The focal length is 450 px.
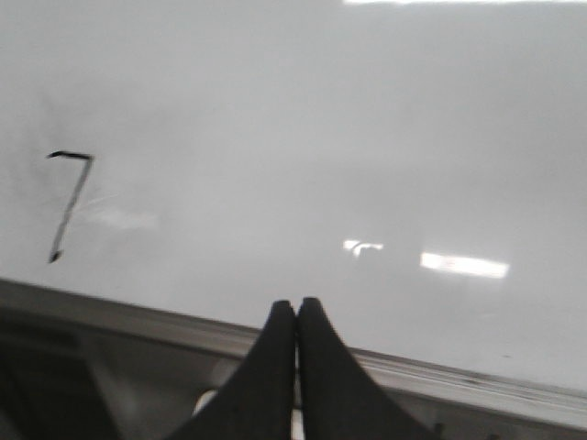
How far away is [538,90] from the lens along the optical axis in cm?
24.3

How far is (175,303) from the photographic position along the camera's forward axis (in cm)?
28.7

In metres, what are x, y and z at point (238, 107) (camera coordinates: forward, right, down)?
(0.281, -0.036, -0.064)

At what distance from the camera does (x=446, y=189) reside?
253mm

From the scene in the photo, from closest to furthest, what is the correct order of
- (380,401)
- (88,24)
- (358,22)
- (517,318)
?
1. (380,401)
2. (517,318)
3. (358,22)
4. (88,24)

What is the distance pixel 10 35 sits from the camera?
1.051ft

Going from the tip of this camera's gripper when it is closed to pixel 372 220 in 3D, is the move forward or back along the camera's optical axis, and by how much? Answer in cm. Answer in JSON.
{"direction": "forward", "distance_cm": 14.4}

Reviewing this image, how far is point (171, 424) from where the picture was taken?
0.47m

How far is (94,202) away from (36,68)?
10.5 cm

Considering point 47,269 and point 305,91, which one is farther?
point 47,269

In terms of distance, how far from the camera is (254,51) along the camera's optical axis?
0.916 feet

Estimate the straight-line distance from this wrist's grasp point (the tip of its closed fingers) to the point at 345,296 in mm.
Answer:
150

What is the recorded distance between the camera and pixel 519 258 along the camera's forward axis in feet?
0.80

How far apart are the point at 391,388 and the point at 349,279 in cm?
6.4

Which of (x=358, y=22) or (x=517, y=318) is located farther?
(x=358, y=22)

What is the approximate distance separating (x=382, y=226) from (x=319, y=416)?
0.20m

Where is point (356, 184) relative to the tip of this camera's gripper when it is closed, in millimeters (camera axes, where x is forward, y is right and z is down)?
(147, 34, -47)

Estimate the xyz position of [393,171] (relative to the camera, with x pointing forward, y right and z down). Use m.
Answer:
(0.259, 0.056, -0.022)

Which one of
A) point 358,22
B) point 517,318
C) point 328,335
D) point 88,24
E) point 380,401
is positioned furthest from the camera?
point 88,24

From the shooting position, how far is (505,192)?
24.6cm

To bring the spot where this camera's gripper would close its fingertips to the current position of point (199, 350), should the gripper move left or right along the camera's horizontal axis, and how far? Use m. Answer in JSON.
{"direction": "left", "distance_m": 0.061}

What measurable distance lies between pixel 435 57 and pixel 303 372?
0.22 m

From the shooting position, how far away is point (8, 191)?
1.040 feet

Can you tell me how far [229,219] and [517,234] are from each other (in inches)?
6.52

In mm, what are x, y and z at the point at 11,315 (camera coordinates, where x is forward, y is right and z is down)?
(315, -199, 73)

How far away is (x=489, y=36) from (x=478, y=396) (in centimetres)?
19.6

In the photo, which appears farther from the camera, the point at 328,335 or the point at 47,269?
the point at 47,269
